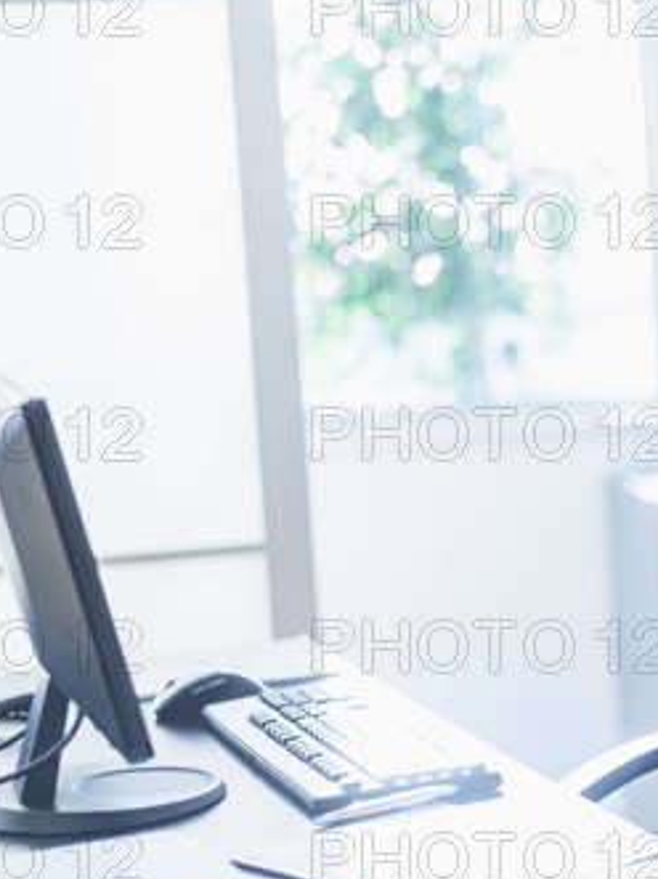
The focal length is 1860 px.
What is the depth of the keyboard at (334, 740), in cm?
180.2
